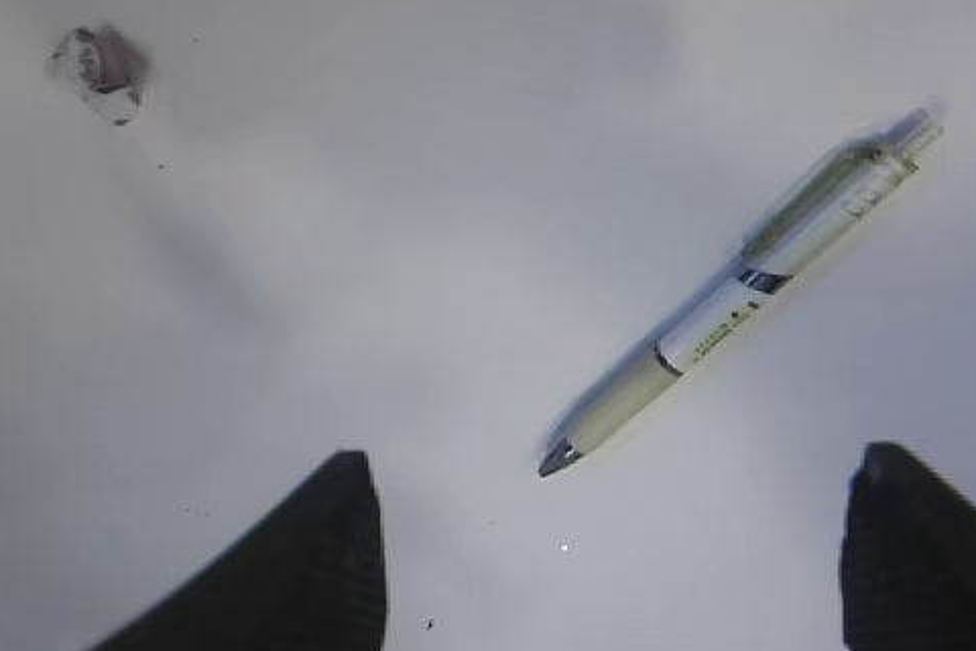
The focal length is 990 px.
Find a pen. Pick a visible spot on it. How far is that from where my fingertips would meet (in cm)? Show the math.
Where the fingertips would meet: pixel (606, 475), depth ≈ 12.1 cm
Pen: pixel (743, 289), depth ≈ 26.6 cm
Ahead = object depth - fingertip depth = 26.6 - 12.1 = 14.5 cm
Right of the fingertips ≈ 3.5 cm
Down from the fingertips ≈ -1.9 cm
Distance = sqrt(ahead^2 + right^2 + down^2) = sqrt(14.5^2 + 3.5^2 + (-1.9)^2) = 15.0 cm
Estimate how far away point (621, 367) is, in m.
0.289
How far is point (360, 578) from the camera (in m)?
0.109
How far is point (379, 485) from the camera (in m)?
0.315
